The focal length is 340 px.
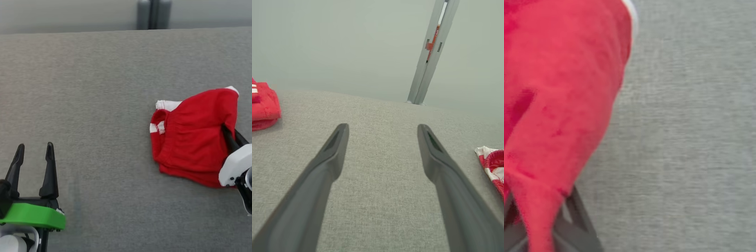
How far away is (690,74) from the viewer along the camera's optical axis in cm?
19.7

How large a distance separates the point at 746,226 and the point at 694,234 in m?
0.02

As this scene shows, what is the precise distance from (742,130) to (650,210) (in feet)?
0.19

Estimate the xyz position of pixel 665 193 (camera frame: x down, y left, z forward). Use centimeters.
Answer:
(2.8, -1.4, 14.9)

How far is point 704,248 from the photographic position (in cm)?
13.6

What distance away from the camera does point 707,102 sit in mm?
183

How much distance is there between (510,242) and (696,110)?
12.8cm

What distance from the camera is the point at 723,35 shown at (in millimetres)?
220

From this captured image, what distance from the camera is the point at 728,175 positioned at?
0.514 ft

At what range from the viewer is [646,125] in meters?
0.17

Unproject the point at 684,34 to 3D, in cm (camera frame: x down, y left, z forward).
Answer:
(-5.3, -3.0, 22.2)

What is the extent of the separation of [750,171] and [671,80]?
2.43 inches

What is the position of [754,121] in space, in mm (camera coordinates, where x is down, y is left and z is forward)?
(-1, -54, 176)

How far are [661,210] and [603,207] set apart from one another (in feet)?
0.07

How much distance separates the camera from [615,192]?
14.8 centimetres

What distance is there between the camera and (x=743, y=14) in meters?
0.24

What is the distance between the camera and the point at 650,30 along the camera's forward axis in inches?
8.86
